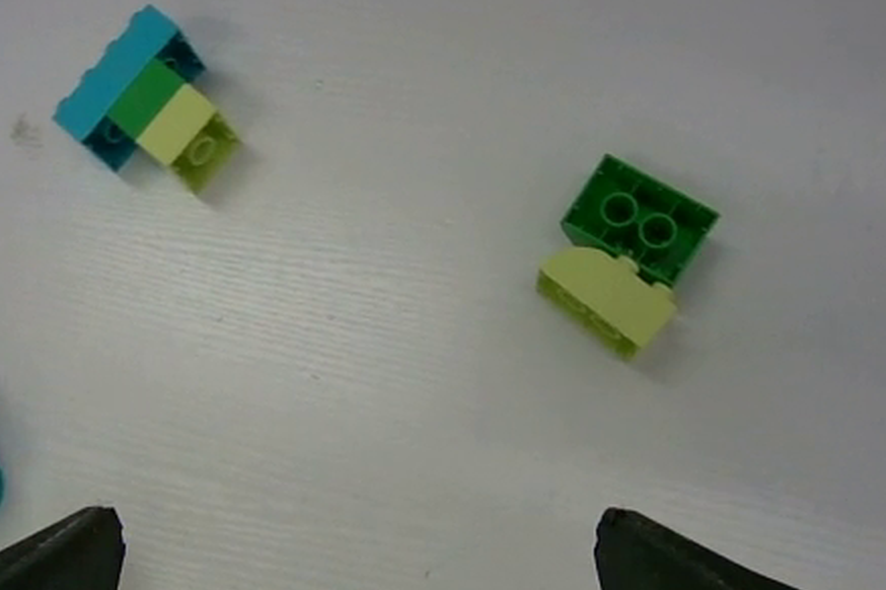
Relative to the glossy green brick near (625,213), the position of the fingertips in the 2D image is lower.
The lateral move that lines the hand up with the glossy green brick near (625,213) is 4.0 inches to the right.
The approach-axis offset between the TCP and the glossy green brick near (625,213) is 6.8 inches.
